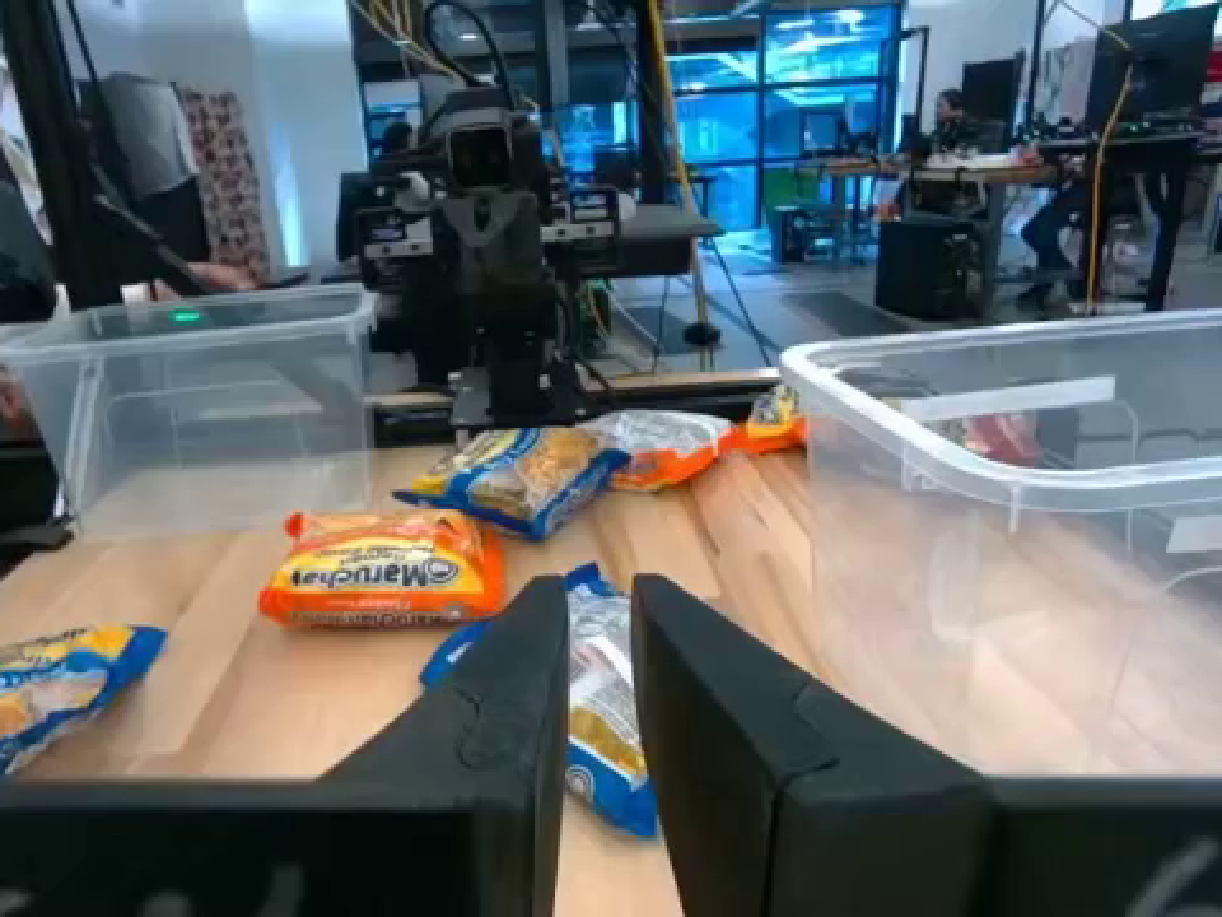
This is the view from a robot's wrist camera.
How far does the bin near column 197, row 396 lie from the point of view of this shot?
I'd estimate 52.9 cm.
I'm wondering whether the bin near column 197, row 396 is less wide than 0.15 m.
no
